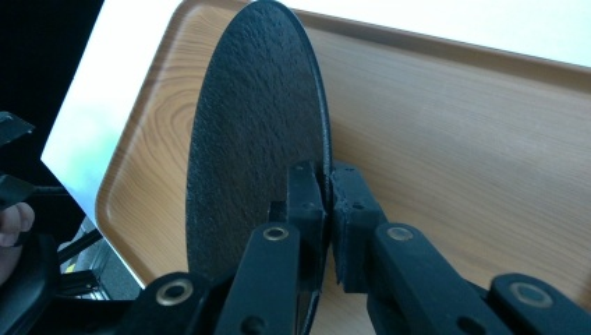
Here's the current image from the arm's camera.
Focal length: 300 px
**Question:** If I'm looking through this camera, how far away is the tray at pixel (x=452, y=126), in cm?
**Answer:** about 17.5 centimeters

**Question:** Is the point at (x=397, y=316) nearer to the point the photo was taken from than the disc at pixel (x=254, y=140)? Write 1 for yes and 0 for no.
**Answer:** 1

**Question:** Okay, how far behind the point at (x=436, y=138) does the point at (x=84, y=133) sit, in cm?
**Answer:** about 21.3 centimeters

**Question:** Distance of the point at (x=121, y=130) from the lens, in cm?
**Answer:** about 32.7 centimeters

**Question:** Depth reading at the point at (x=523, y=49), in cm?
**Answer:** about 16.6 centimeters

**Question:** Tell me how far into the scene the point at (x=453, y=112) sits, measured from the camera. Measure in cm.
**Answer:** about 17.5 centimeters

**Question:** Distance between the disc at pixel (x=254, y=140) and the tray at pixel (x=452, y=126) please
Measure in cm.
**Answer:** about 11.6 centimeters

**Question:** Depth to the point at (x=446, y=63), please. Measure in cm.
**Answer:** about 18.1 centimeters

